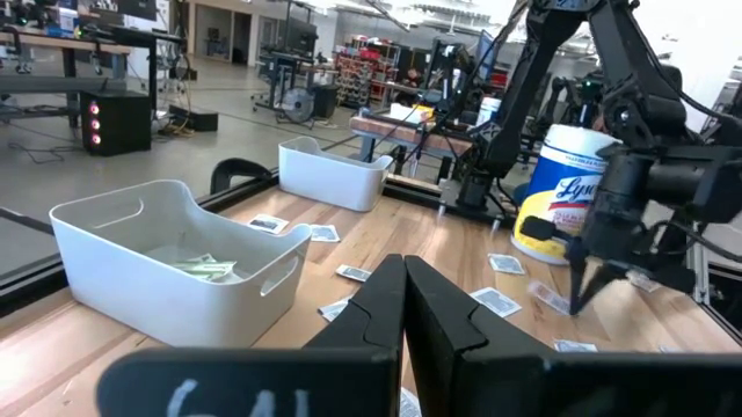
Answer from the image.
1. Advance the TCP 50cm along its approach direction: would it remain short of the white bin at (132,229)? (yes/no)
No.
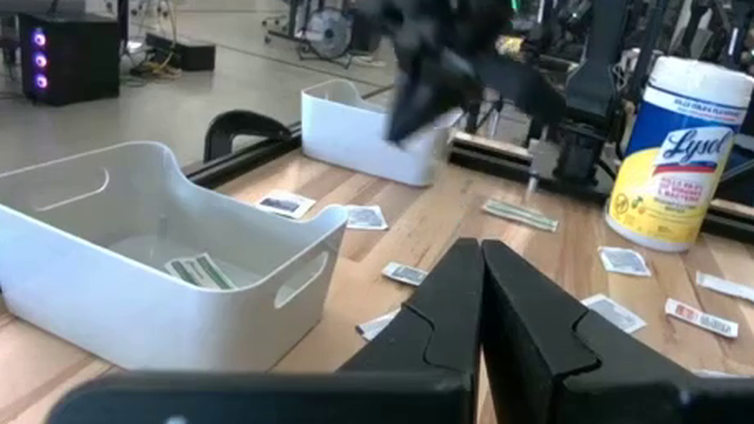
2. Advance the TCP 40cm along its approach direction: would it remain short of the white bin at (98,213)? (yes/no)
No.
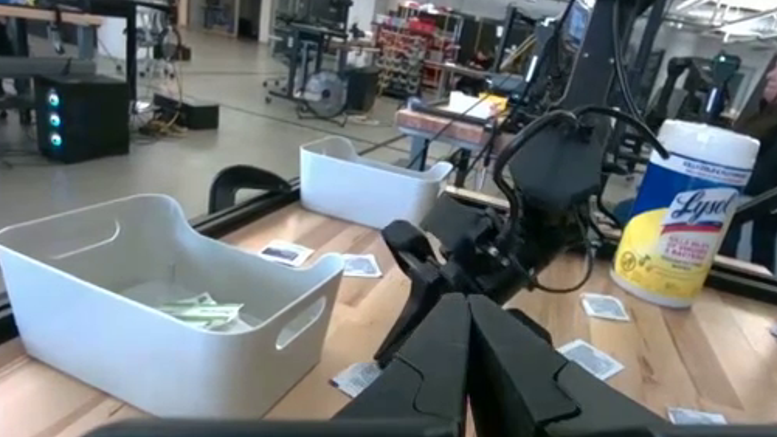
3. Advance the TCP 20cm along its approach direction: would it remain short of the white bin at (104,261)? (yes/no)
Yes.
